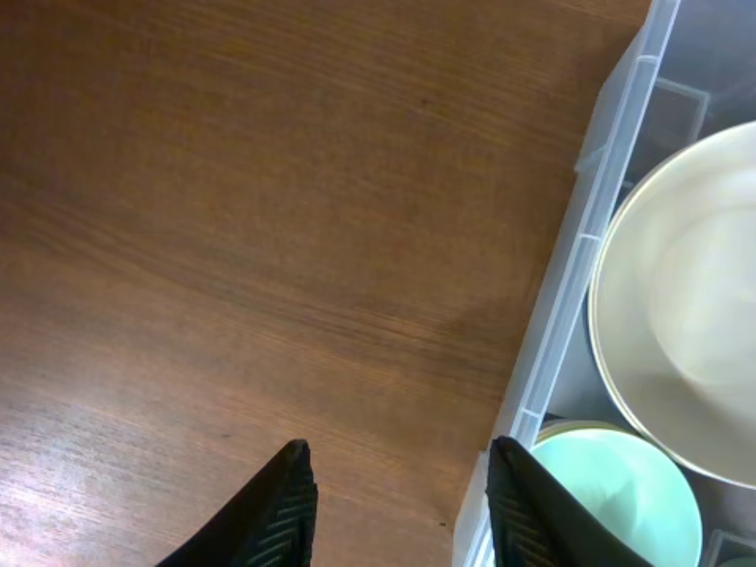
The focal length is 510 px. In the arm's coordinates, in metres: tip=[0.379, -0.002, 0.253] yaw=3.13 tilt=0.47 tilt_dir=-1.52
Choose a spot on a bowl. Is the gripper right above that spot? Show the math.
Bowl: at (748, 306)
Where the gripper would land: (418, 337)
Offset right in the picture ≈ 0.213 m
Offset up in the picture ≈ 0.023 m
Picture right, in the arm's axes = (cos(yaw), sin(yaw)) = (cos(3.13), sin(3.13)) = (-1.000, 0.012)
Picture up, in the arm's axes = (-sin(yaw), cos(yaw)) = (-0.012, -1.000)
Move = offset right × picture right + offset up × picture up = 0.213 × (-1.000, 0.012) + 0.023 × (-0.012, -1.000) = (-0.213, -0.020) m
New position = tip + move = (0.379, -0.002) + (-0.213, -0.020) = (0.166, -0.022) m
Distance to move = √((-0.213)² + (-0.020)²) = 0.214 m
Lined up (within 0.02 m)? 0.214 ≥ 0.02, so no
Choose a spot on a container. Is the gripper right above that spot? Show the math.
Container: at (731, 62)
Where the gripper would land: (418, 337)
Offset right in the picture ≈ 0.194 m
Offset up in the picture ≈ 0.175 m
Picture right, in the arm's axes = (cos(yaw), sin(yaw)) = (cos(3.13), sin(3.13)) = (-1.000, 0.012)
Picture up, in the arm's axes = (-sin(yaw), cos(yaw)) = (-0.012, -1.000)
Move = offset right × picture right + offset up × picture up = 0.194 × (-1.000, 0.012) + 0.175 × (-0.012, -1.000) = (-0.196, -0.173) m
New position = tip + move = (0.379, -0.002) + (-0.196, -0.173) = (0.183, -0.175) m
Distance to move = √((-0.196)² + (-0.173)²) = 0.261 m
Lined up (within 0.02 m)? 0.261 ≥ 0.02, so no
